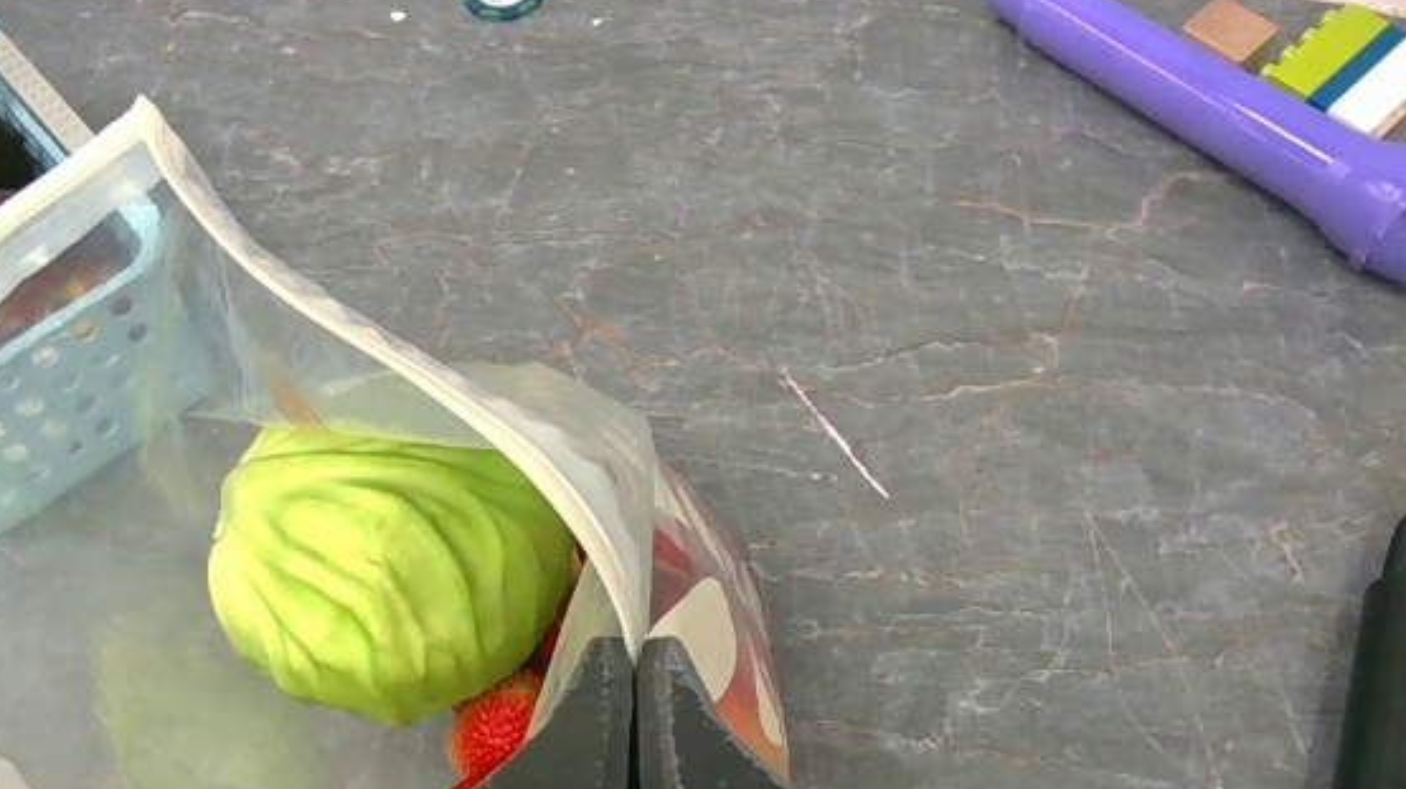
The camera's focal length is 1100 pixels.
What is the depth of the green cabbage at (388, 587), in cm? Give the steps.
Actual size ~ 7.1 cm
Endpoints: (366, 715), (416, 438)
Apparent size = sqrt((416 - 366)**2 + (715 - 438)**2) = 281 px
Depth = focal length * actual size / apparent size = 1100 * 7.1 / 281 = 27.8 cm
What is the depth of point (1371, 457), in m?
0.415
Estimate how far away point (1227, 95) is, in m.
0.454
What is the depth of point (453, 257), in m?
0.467
